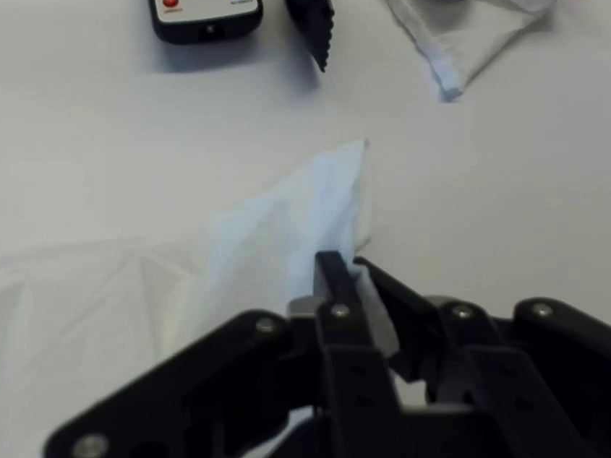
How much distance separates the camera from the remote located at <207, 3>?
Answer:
~24.6 cm
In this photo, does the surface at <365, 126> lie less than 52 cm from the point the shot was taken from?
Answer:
yep
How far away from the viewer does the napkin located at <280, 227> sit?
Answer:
~19.8 cm
